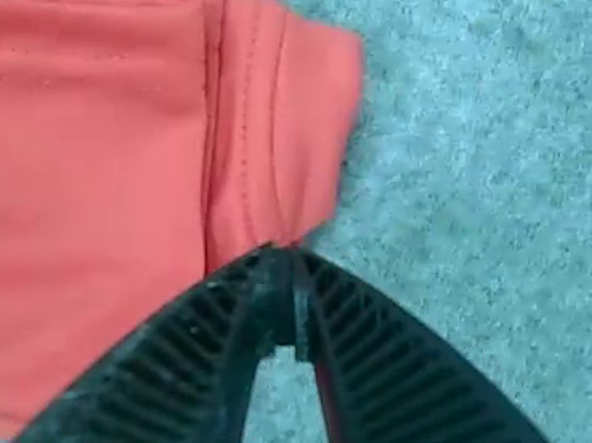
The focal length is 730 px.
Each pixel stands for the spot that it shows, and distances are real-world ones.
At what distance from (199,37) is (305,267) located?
62 mm

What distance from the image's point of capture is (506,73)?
0.655 feet

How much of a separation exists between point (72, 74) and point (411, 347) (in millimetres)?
97

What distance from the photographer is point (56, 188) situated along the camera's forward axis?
0.160m

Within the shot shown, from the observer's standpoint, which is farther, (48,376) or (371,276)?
(371,276)

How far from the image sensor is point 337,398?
9.8cm

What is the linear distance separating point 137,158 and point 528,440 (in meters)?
0.104

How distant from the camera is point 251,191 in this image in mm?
163

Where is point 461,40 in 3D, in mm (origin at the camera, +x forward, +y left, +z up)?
(196, -45, 50)

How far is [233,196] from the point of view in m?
0.163

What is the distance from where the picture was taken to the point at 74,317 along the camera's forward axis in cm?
16.1

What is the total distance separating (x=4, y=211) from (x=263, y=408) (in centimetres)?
8.2

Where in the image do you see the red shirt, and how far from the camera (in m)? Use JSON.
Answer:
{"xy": [20, 162], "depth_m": 0.158}

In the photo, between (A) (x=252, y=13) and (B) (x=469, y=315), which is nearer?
(A) (x=252, y=13)

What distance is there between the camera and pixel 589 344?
0.219m

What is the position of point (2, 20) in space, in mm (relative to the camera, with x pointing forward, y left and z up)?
(155, 62, 43)

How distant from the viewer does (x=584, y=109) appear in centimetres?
21.0

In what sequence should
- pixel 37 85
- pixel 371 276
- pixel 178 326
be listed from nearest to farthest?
1. pixel 178 326
2. pixel 37 85
3. pixel 371 276
